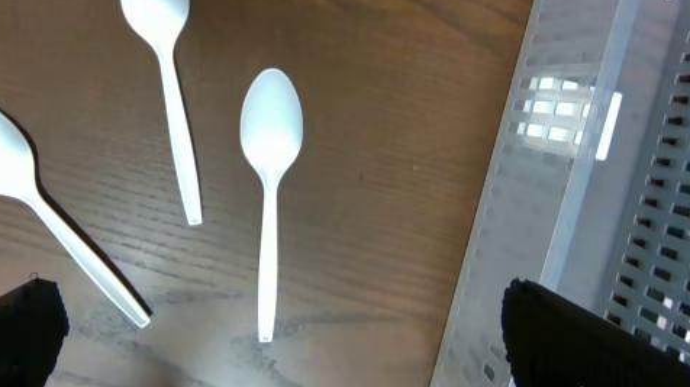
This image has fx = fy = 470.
- Would the white basket at (613, 228) appear on the right or left if this photo were shown unmirrored?
- Right.
- In normalised coordinates running from -1 at the left edge to +1 at the right edge, is the white basket at (613, 228)'s horizontal coordinate negative or positive?
- Positive.
